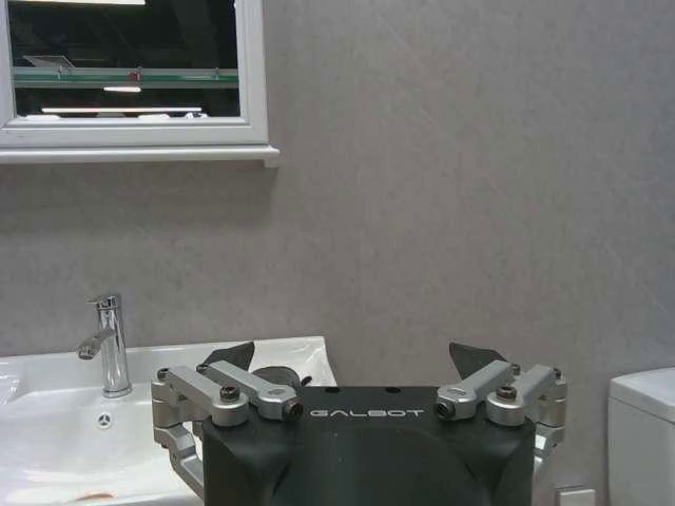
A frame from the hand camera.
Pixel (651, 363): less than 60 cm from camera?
no
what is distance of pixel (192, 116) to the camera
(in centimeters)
76.8
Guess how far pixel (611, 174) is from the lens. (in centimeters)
97.7
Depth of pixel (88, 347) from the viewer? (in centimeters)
66.4
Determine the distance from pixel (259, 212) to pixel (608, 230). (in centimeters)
82.7
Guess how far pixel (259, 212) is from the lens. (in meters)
0.877
